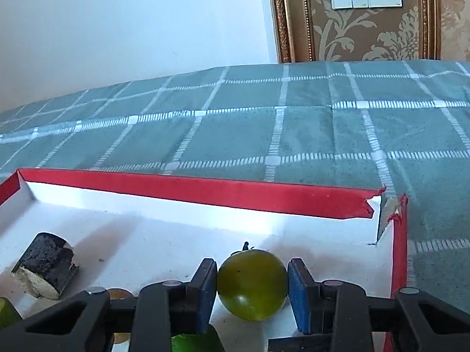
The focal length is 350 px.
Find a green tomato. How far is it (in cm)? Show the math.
Location: (251, 285)
Edge pixels: (239, 318), (265, 250)
Size in pixels = sqrt((265 - 239)^2 + (318 - 250)^2) = 73 px
True size: about 3.0 cm
Depth = focal length * true size / size in pixels = 350 * 3.0 / 73 = 14.4 cm
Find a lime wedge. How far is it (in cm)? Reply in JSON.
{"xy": [197, 349], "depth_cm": 11.7}
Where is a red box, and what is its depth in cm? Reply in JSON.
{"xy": [171, 184], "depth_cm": 22.5}
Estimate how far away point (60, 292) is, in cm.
18.1
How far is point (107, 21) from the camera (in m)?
0.695
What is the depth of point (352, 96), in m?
0.378
